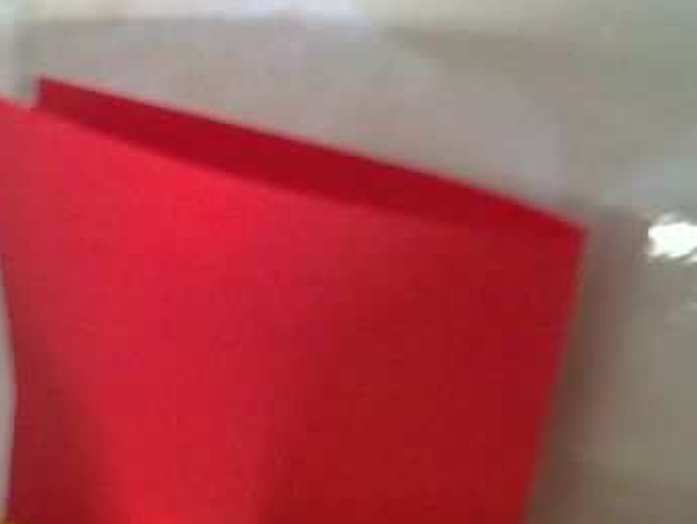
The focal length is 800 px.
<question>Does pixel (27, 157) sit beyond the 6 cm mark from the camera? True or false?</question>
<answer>True.</answer>
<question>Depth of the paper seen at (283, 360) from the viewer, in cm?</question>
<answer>~9.9 cm.</answer>
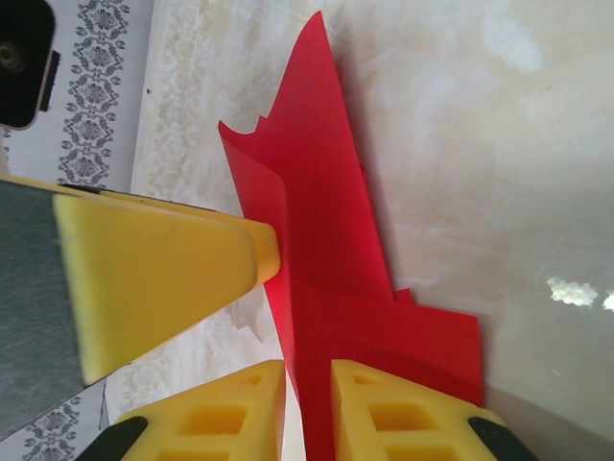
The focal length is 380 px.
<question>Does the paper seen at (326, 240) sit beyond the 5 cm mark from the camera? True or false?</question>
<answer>True.</answer>
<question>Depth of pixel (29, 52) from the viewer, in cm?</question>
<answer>~10.7 cm.</answer>
